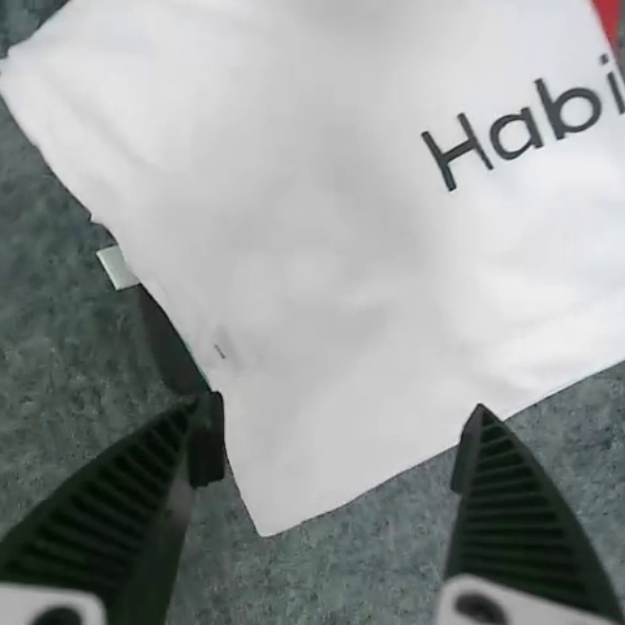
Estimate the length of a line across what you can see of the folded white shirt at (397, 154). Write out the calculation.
Actual span ≈ 14.5 cm
Endpoints: (143, 285), (608, 46)
Apparent span = sqrt((608 - 143)^2 + (285 - 46)^2) = 523 px
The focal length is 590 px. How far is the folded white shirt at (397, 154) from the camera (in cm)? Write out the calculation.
Distance = focal length * actual span / apparent span = 590 * 14.5 / 523 = 16.4 cm
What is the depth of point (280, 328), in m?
0.168
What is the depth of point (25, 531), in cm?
8.5
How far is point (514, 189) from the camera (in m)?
0.169
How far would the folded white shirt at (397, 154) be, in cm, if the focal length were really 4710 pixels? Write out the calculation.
Distance = focal length * actual span / apparent span = 4710 * 14.5 / 523 = 130.6 cm
